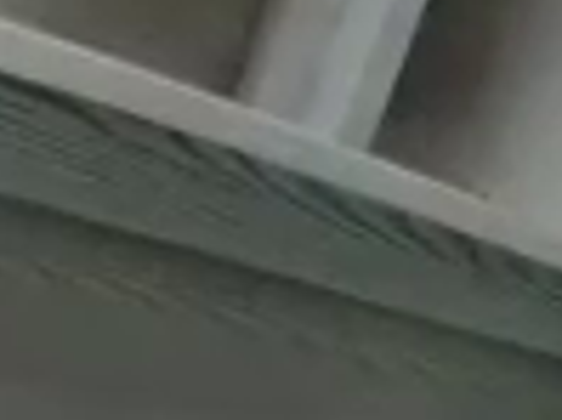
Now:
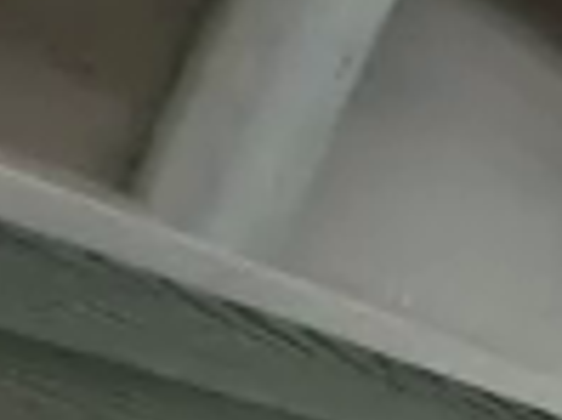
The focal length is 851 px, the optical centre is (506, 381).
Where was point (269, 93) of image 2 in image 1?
out of view
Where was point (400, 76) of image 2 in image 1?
out of view
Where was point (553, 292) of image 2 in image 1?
out of view
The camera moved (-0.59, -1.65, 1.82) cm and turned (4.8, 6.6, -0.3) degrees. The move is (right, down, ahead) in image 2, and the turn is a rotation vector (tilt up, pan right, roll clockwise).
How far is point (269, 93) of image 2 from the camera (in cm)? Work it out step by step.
In image 1: out of view, so can't triangulate
Depth by eye ≈ 23.1 cm
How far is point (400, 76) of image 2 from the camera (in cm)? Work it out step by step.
In image 1: out of view, so can't triangulate
Depth by eye ≈ 36.8 cm
